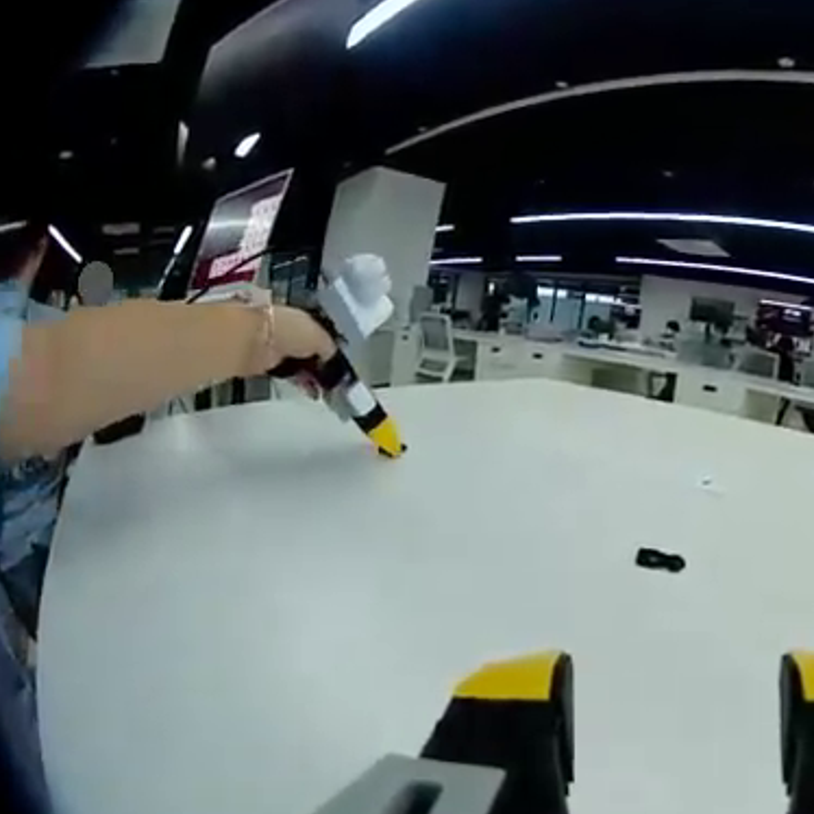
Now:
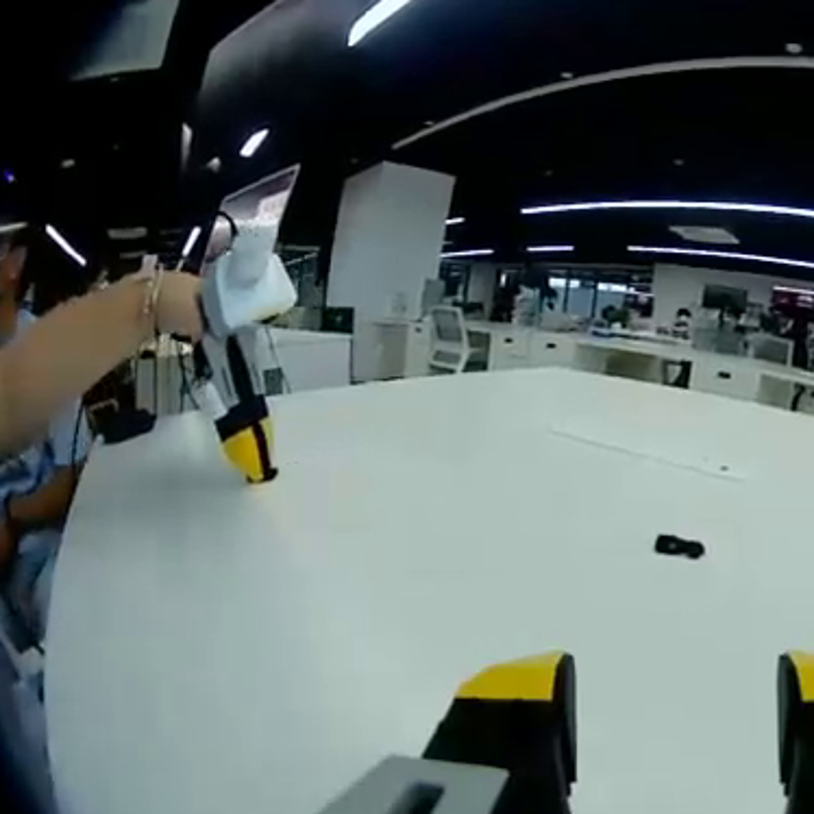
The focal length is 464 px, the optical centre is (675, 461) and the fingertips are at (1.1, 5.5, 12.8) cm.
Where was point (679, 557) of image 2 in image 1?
[661, 570]
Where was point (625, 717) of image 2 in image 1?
[613, 721]
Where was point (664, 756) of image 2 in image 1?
[653, 760]
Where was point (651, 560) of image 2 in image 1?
[633, 573]
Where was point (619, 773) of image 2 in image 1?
[615, 776]
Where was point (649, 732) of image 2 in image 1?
[637, 736]
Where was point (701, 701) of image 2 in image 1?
[686, 708]
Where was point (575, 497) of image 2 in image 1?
[562, 509]
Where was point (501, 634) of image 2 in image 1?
[490, 640]
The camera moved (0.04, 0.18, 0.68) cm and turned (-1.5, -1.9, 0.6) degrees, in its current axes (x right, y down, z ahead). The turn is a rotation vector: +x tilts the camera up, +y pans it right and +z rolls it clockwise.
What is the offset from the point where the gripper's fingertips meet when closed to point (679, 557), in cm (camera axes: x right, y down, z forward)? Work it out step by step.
Same point in image 1: (661, 570)
Lens distortion: small
Corrected for the turn = (661, 570) rotated by (1.5, 1.9, -0.6) degrees = (677, 557)
Parallax in x = 677 - 679 = -2 px, too small to triangulate
Estimated depth ≈ 29.8 cm
Right of the camera = (x - centre x) × depth / focal length = (679 - 675) × 29.8 / 464 = 0.3 cm
Down from the camera = (y - centre y) × depth / focal length = (557 - 461) × 29.8 / 464 = 6.2 cm
Offset = (right, down, depth) - fingertips = (0.3, 6.2, 29.8) - (1.1, 5.5, 12.8) = (-0.8, 0.7, 17.0) cm
Between the fingers? no
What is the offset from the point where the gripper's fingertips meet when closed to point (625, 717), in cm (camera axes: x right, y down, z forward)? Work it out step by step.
Same point in image 1: (613, 721)
Lens distortion: too large to triangulate
Estimated depth ≈ 16.1 cm
Right of the camera ≈ -2.0 cm
Down from the camera ≈ 10.0 cm
Offset = (right, down, depth) - fingertips = (-2.0, 10.0, 16.1) - (1.1, 5.5, 12.8) = (-3.1, 4.5, 3.3) cm
Between the fingers? no
